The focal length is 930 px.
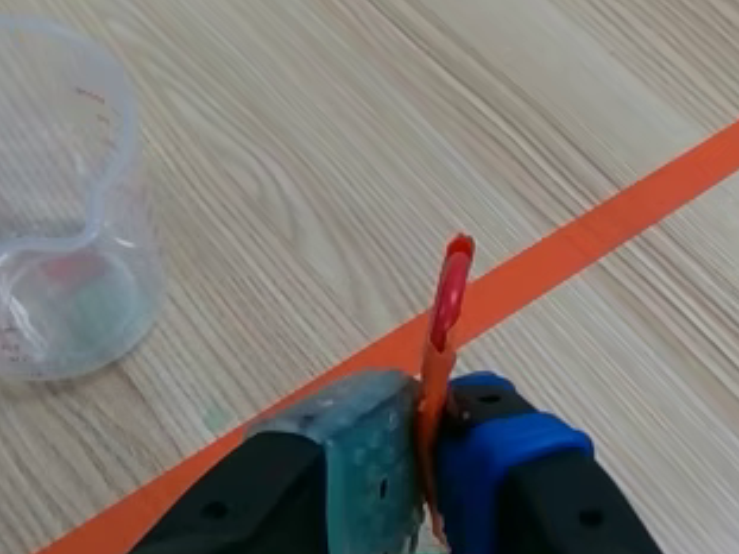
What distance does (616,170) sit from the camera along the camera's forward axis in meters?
0.374

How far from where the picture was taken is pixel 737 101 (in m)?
0.391

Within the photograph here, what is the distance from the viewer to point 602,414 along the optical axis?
313mm

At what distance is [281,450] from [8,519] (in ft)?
0.784

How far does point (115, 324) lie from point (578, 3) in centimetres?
25.2

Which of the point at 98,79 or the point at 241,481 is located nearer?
the point at 241,481

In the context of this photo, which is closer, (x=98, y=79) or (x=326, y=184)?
(x=98, y=79)

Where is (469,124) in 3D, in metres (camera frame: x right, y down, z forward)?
(0.042, -0.062, 0.392)

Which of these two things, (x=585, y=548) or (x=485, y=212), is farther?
(x=485, y=212)

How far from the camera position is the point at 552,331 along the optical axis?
333 mm

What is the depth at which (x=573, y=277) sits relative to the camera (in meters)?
0.346

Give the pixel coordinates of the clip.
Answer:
[450,307]

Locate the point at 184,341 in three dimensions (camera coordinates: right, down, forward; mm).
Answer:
(-65, 24, 343)

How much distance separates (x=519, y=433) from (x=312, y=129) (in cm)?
30.3

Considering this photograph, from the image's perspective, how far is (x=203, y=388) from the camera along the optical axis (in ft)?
1.087

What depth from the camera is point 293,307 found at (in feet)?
1.142

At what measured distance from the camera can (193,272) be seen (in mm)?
361

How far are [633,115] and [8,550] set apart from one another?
0.285m
